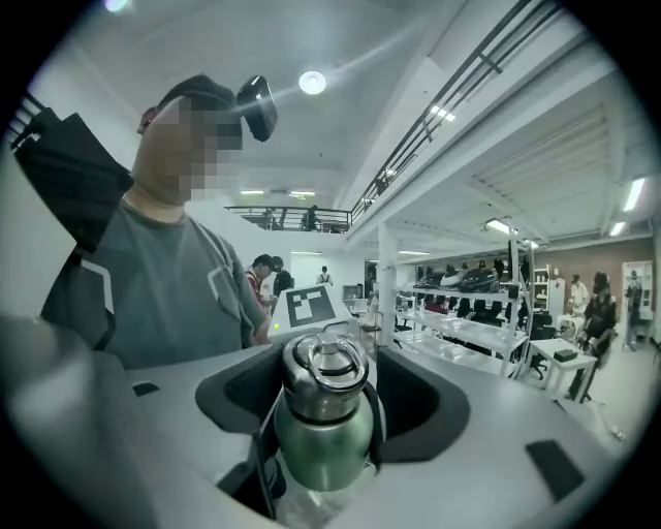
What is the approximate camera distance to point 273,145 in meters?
3.918

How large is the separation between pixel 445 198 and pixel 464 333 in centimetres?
219.9

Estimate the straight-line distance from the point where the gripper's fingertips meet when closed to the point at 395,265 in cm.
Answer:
288.6

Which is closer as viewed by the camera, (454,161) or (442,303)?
(454,161)

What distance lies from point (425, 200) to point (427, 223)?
1.913 m

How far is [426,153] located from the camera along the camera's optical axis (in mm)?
1453

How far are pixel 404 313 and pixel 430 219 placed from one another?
7.781 feet

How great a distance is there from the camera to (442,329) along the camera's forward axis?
61.83 inches

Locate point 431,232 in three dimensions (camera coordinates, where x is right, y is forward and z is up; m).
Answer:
(2.827, 3.846, 1.078)

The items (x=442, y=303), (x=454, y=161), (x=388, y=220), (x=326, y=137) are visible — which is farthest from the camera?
(x=326, y=137)

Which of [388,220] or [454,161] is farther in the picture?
[388,220]

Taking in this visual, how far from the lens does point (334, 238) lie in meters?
5.572

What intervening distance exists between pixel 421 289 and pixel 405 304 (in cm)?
66.2

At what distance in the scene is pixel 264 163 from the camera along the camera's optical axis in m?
4.709

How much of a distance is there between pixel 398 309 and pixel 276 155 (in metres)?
5.792

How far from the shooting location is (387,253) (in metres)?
2.920

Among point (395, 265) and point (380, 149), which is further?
point (380, 149)

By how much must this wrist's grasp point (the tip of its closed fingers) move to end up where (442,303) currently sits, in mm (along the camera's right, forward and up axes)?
(1925, 2190, -484)

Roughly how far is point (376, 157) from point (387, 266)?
3814mm

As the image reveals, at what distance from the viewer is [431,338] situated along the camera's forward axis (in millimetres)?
2317

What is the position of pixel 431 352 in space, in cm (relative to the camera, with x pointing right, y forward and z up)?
(141.1, 180.8, -112.9)

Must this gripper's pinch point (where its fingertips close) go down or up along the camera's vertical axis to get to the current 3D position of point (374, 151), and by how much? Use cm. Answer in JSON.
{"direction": "up", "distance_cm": 373.7}

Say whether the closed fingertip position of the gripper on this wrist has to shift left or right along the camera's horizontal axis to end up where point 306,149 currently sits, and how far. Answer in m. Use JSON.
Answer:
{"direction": "left", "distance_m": 0.734}

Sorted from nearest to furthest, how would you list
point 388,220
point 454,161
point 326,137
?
point 454,161
point 388,220
point 326,137

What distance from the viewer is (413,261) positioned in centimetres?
220.7

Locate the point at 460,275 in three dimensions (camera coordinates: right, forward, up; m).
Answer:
(1.488, 1.481, -0.042)

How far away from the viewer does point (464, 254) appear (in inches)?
52.59
